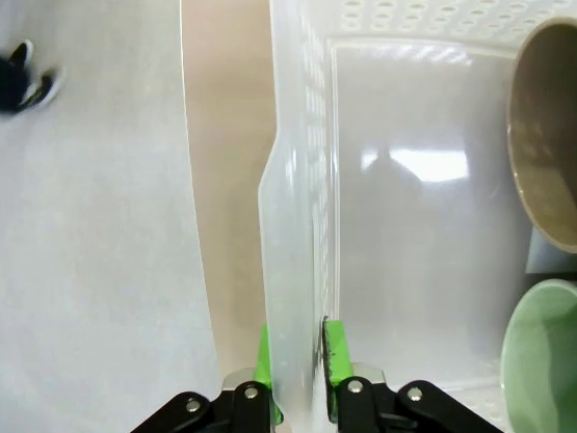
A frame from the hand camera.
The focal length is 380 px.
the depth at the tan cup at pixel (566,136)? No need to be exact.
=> around 159 mm
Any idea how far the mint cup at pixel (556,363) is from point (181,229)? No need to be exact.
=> around 779 mm
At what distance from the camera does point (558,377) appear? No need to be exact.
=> around 160 mm
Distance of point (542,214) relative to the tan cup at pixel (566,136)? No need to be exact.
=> around 50 mm
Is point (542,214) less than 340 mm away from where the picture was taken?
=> yep
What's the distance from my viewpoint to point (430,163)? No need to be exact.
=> around 183 mm
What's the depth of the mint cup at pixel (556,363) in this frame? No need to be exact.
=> around 163 mm
